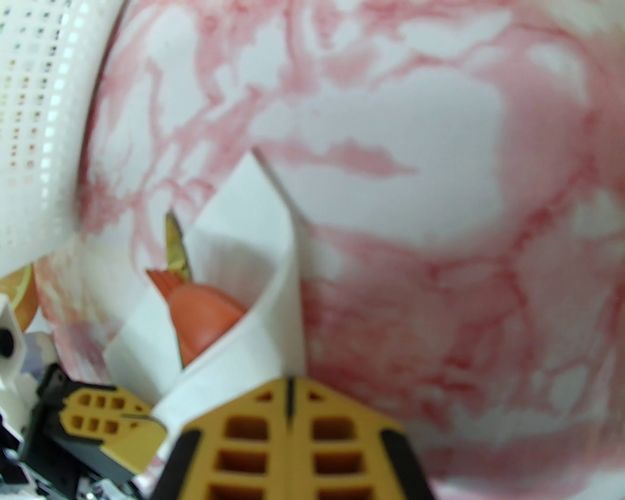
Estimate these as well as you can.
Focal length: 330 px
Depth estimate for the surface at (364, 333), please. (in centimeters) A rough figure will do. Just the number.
8
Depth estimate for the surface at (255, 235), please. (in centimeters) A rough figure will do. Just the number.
10
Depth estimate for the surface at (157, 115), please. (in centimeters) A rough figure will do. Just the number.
13
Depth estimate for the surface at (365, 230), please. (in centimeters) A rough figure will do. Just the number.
8
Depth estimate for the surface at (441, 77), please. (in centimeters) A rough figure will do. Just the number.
6
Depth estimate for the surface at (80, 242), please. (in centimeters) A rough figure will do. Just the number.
21
